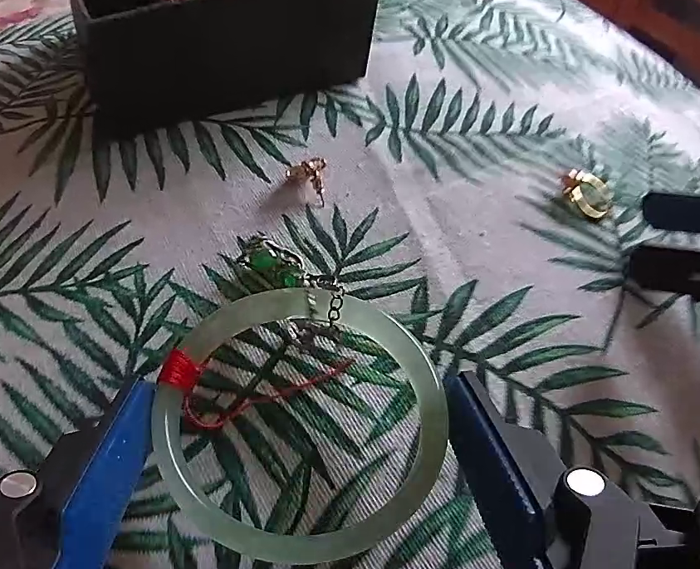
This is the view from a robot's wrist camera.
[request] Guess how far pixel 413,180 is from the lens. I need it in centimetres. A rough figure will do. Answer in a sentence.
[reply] Pixel 413,180 is at a depth of 20 centimetres.
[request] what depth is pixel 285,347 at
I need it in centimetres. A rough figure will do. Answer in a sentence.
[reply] Measured from the camera, pixel 285,347 is 15 centimetres away.
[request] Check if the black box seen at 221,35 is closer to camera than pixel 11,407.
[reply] No.
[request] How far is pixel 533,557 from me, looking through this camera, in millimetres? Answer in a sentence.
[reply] Pixel 533,557 is at a depth of 69 millimetres.
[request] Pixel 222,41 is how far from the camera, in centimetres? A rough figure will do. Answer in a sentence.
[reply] Relative to the camera, pixel 222,41 sits at a depth of 18 centimetres.
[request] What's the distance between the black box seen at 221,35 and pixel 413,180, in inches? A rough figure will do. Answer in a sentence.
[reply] From the black box seen at 221,35 to pixel 413,180 it is 4 inches.
